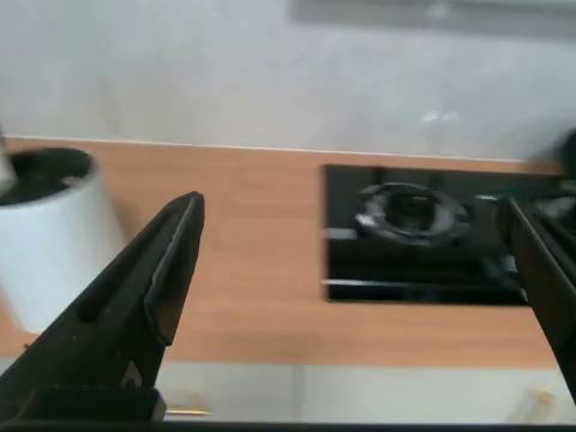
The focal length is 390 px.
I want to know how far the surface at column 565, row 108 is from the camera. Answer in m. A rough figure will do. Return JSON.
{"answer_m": 0.90}
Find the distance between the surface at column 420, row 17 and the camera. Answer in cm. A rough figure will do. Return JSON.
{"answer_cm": 80}
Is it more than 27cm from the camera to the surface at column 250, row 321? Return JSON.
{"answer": true}
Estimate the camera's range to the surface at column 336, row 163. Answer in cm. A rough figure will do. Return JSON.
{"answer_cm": 94}
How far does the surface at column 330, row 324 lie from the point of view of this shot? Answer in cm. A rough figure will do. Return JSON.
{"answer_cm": 55}
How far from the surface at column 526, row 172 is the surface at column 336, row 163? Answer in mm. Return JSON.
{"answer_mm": 489}
